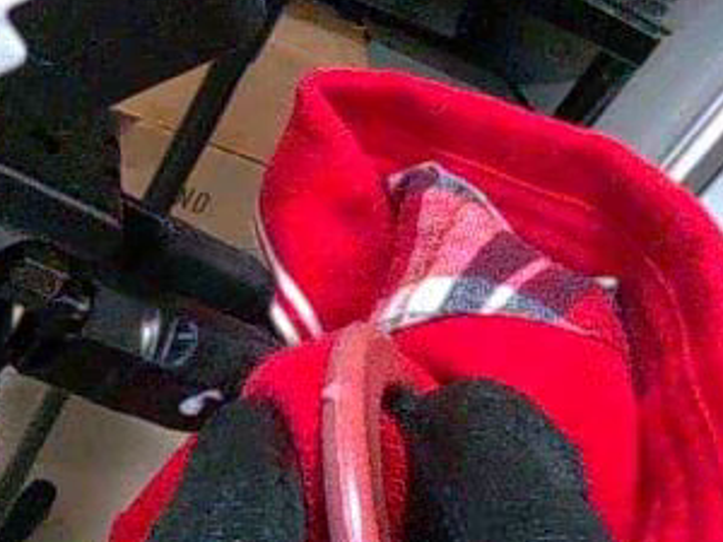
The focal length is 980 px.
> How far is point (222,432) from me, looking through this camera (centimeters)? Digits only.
7
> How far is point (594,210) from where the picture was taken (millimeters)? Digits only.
148
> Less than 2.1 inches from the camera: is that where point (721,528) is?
No.
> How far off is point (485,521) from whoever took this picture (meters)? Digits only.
0.07
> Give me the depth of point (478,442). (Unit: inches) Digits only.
3
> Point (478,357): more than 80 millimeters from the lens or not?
Yes.
